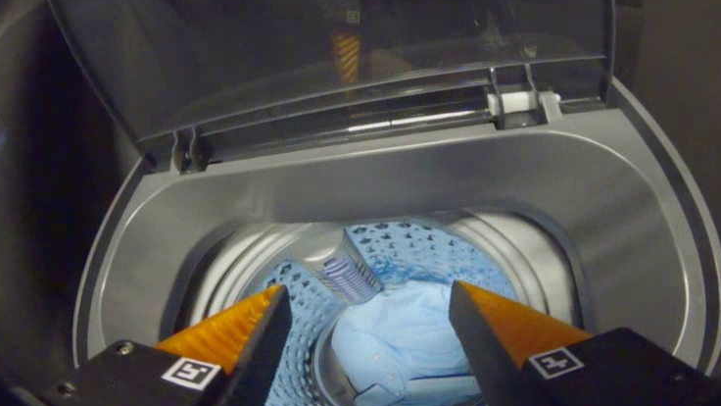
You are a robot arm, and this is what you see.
The depth of the spot at <188, 5> is 0.126 metres.
Of the spot at <559, 359> and the spot at <148, 4>, the more remote from the camera is the spot at <148, 4>.
The camera is separated from the spot at <461, 137> by 0.168 metres.
Judging by eye, the washer located at <423, 177> is 0.190 metres from the camera.
The z-distance from the camera to the spot at <395, 167> is 0.186 metres.
